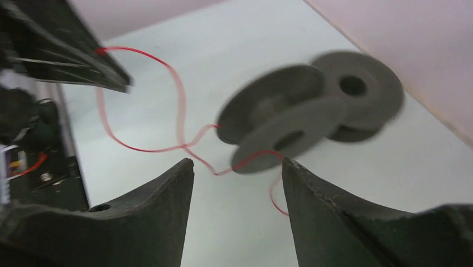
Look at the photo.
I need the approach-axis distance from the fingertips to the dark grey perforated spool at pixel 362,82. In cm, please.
Approx. 30.7 centimeters

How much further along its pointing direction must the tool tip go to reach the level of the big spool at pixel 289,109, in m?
Approx. 0.123 meters

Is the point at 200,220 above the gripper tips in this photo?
No

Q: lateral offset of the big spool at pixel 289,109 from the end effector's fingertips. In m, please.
Right: 0.062 meters

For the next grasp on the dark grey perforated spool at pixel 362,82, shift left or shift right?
Right

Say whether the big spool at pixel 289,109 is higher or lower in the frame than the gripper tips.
Higher

